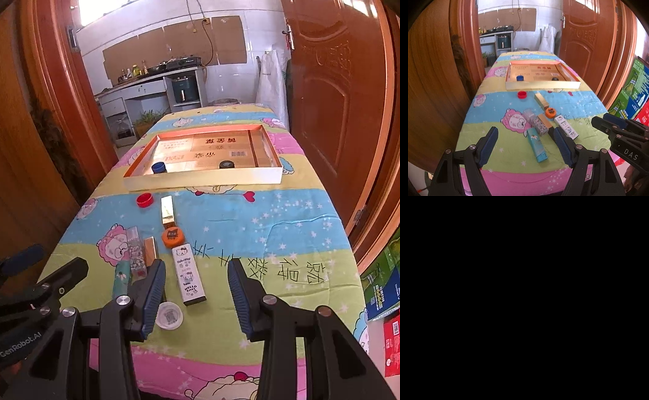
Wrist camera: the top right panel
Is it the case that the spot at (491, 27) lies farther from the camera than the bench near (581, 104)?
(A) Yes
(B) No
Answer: (A)
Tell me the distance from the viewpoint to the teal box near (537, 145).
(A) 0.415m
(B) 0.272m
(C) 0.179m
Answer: (C)
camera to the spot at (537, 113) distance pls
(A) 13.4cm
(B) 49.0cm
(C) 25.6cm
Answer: (C)
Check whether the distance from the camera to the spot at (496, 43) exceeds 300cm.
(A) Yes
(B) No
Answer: (B)
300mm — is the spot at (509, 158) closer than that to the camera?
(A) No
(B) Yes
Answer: (B)
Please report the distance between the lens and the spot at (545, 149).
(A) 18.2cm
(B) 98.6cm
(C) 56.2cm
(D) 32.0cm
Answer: (A)
